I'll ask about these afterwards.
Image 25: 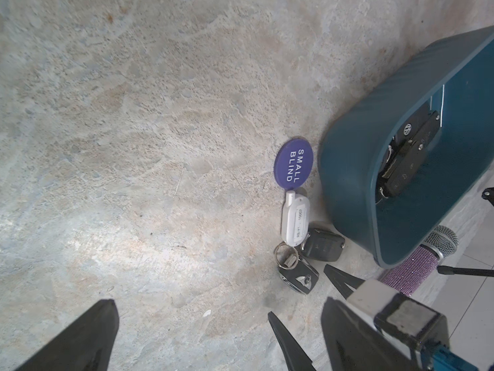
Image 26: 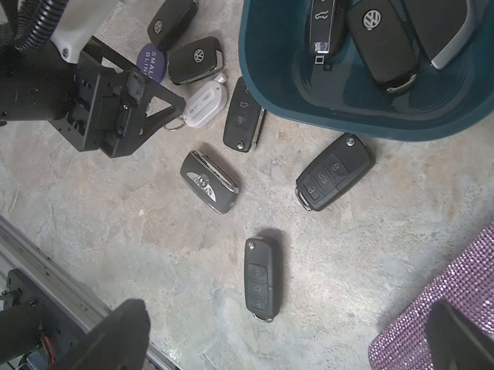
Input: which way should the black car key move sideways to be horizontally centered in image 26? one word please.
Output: left
